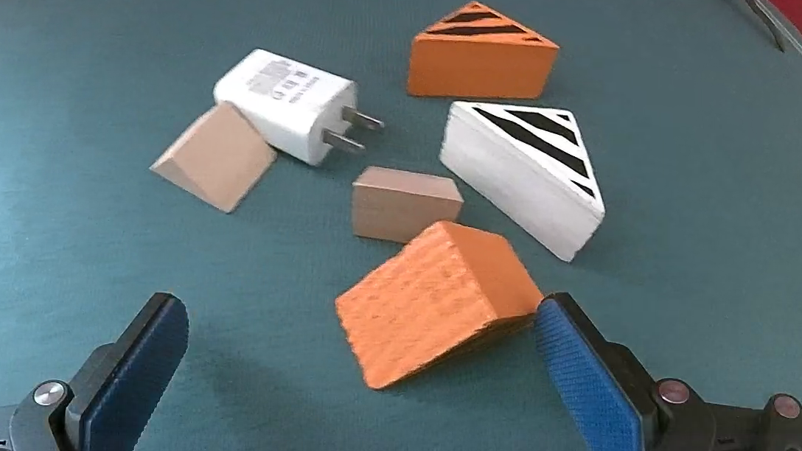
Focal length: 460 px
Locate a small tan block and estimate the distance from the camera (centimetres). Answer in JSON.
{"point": [403, 202], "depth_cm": 12.9}
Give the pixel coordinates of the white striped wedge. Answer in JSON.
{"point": [531, 175]}
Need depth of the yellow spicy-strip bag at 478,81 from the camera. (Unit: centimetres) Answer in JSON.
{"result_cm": null}
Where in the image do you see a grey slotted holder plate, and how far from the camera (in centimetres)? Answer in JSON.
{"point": null, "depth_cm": null}
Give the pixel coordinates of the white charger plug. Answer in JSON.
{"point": [289, 103]}
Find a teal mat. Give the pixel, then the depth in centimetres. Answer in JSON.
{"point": [68, 240], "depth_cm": 13.8}
